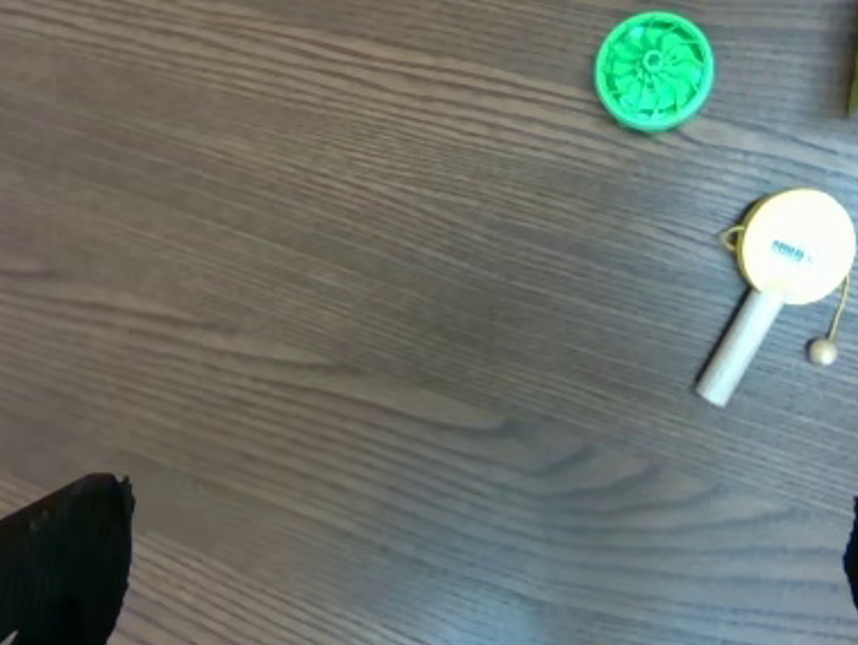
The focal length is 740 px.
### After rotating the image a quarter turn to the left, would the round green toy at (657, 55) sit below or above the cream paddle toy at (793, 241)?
below

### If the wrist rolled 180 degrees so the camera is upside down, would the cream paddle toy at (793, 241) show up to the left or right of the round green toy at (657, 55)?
left

